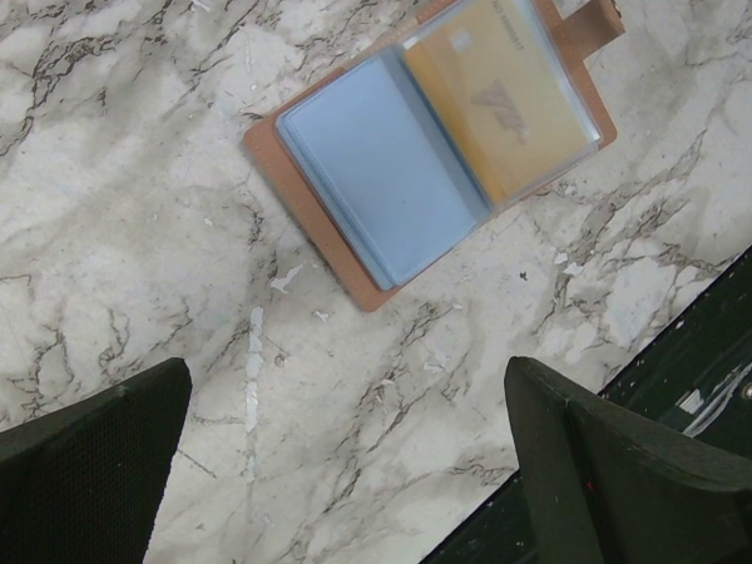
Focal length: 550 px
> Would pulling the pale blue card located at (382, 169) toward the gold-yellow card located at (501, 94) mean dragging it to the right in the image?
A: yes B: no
A
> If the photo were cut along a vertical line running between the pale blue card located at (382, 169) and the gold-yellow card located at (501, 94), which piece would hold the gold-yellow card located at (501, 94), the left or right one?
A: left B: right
B
